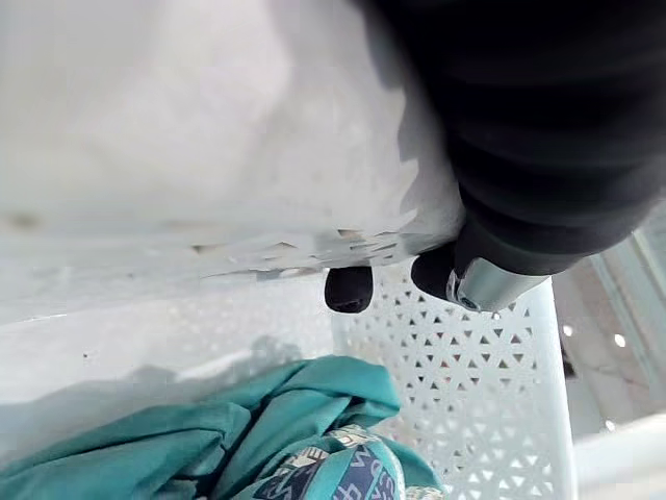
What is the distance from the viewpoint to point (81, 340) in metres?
0.132

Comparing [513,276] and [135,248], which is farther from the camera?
[513,276]

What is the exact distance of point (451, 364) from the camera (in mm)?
193

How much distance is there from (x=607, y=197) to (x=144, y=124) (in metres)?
0.065

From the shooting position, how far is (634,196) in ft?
0.159

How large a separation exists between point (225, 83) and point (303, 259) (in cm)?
6.4

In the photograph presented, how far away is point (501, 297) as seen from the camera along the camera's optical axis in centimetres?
9.0

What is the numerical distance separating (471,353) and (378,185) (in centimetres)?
15.7

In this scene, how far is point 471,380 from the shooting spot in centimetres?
18.5

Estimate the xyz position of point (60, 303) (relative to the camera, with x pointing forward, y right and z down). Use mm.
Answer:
(93, -82, 13)

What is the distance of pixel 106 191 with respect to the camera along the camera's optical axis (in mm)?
39

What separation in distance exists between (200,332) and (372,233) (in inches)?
5.31

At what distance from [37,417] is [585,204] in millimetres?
180

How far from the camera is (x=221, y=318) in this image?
0.181 meters

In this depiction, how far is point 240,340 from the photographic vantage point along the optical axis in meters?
0.186

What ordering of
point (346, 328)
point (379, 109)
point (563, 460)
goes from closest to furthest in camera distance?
point (379, 109) < point (563, 460) < point (346, 328)

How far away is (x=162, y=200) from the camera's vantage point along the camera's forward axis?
0.043 metres

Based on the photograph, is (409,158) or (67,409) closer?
(409,158)

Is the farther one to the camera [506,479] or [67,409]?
[506,479]

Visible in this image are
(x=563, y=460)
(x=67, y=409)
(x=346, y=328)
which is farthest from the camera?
(x=346, y=328)

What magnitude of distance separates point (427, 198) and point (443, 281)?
1.99 inches

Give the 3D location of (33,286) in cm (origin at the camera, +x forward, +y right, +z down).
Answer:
(6.5, -6.4, 0.6)

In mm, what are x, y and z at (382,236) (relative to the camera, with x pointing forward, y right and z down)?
(80, 11, -6)
